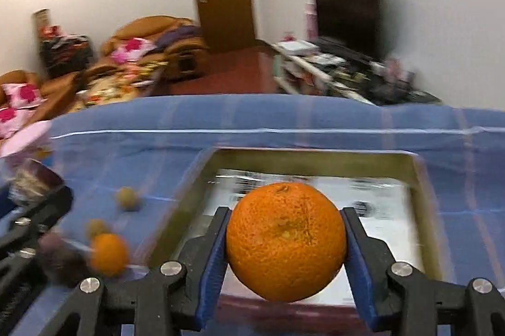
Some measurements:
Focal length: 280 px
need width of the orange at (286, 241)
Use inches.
1.7
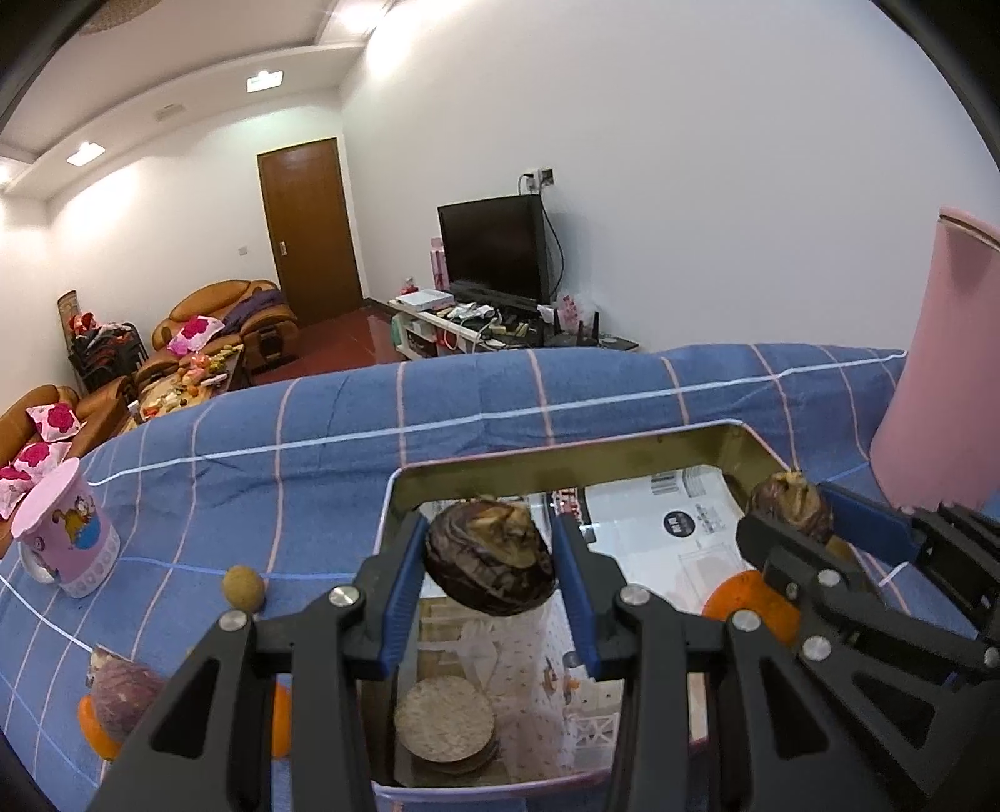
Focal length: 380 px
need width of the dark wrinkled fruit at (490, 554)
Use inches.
1.3
